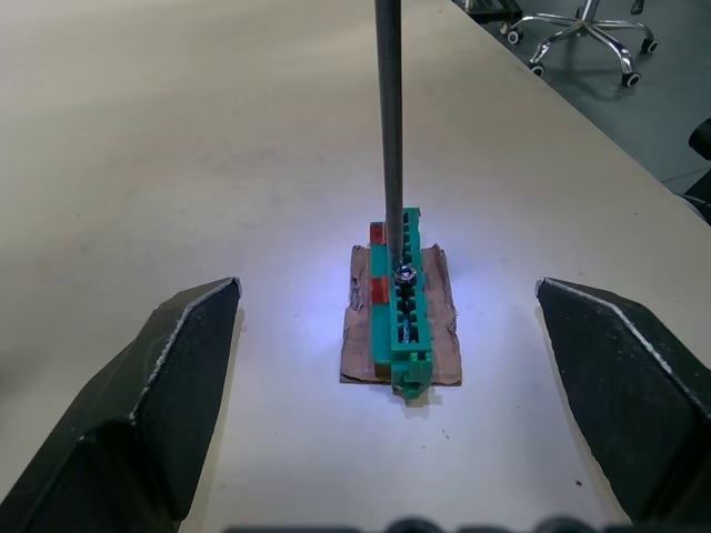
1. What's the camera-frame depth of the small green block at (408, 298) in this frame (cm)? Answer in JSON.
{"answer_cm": 10}
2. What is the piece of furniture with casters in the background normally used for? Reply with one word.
Sitting
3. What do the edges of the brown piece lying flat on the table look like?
Its side edges look rough and torn.
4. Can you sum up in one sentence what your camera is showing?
Two dark gripper fingers flank a pale tabletop where a thin metal rod reaches down to a narrow part resting on a brown piece of material.
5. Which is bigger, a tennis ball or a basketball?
A basketball is bigger than a tennis ball.
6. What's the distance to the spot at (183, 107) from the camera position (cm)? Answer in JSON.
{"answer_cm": 19}
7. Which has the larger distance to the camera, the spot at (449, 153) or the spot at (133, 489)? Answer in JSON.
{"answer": "spot at (449, 153)"}
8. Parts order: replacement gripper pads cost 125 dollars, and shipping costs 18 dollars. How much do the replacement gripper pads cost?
The replacement gripper pads cost 125 dollars.
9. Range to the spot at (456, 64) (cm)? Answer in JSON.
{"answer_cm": 20}
